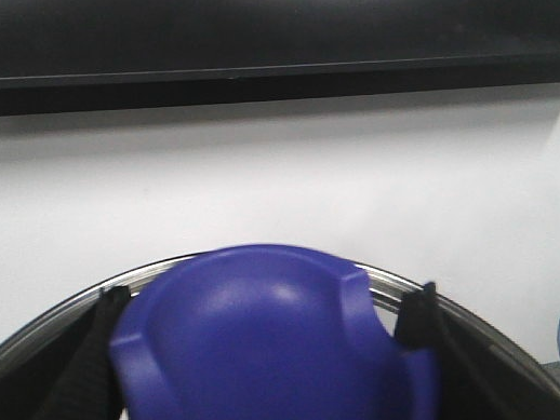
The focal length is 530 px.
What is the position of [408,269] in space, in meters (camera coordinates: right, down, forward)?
(0.114, 0.052, 0.481)

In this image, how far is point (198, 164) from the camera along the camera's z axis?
1.319 ft

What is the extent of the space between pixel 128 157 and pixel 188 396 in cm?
31.2

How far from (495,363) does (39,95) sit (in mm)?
284

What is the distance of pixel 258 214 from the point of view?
42.9 cm

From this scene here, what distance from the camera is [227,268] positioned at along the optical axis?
11.3 centimetres

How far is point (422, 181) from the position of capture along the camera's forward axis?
455 millimetres

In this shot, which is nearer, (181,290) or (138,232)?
(181,290)

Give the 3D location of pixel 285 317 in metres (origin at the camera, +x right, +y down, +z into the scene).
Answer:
(0.001, 0.022, 0.110)

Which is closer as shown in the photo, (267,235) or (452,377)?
(452,377)

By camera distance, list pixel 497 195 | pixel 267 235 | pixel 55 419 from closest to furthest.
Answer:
pixel 55 419
pixel 267 235
pixel 497 195

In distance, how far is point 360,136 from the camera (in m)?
0.428

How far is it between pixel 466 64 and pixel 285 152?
14.5 centimetres

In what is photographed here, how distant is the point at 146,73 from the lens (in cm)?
30.7

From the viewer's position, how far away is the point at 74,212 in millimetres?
391

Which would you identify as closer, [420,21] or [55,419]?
[55,419]

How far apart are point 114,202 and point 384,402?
332 mm

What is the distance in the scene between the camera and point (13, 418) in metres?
0.074

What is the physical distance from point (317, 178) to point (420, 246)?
0.119 metres

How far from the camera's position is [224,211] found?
420 mm

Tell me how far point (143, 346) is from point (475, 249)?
0.444m

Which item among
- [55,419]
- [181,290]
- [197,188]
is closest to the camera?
[55,419]

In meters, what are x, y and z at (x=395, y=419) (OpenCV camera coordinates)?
(0.020, 0.036, 0.095)
